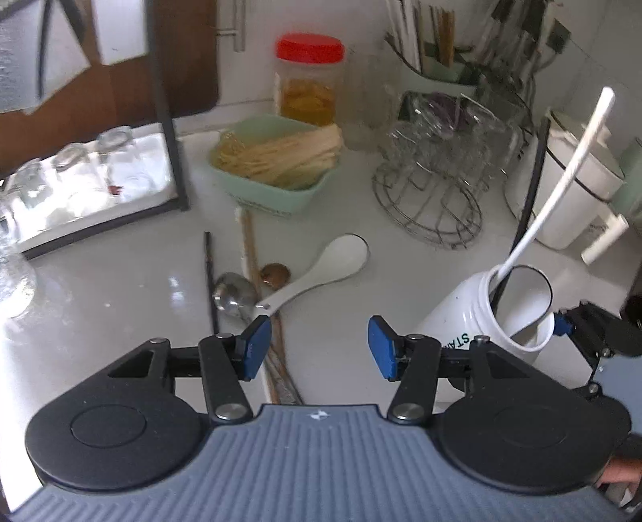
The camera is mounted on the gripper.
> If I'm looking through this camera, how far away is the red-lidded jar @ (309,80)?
34.1 cm
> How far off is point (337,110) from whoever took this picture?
40.8 cm
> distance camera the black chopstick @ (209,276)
28.8 cm
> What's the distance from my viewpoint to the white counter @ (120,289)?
26.3 cm
